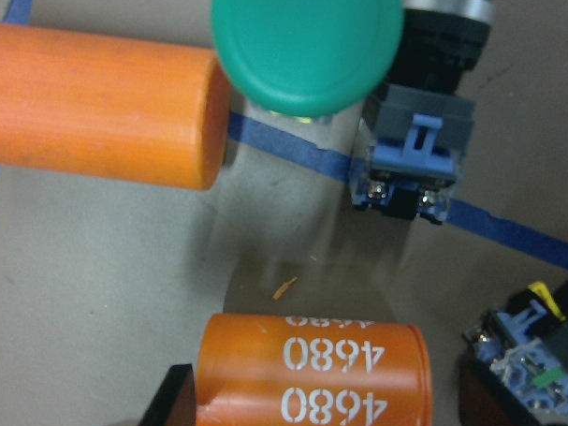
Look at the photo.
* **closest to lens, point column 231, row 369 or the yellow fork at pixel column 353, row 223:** no yellow fork visible
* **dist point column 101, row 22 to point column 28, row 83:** 4.9 centimetres
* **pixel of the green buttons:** column 305, row 46
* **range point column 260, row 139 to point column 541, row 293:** 12.0 centimetres
